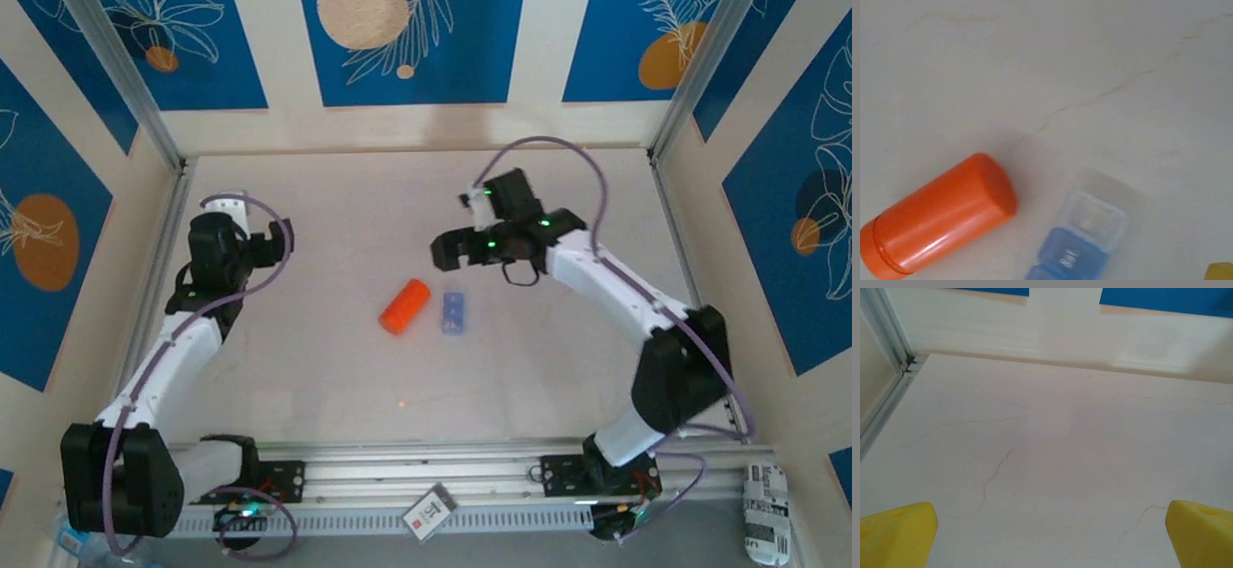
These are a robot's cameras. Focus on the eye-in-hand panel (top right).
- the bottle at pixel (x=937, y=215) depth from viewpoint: 23.7 centimetres
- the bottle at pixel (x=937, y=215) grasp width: 4.8 centimetres
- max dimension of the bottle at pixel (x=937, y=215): 11.7 centimetres
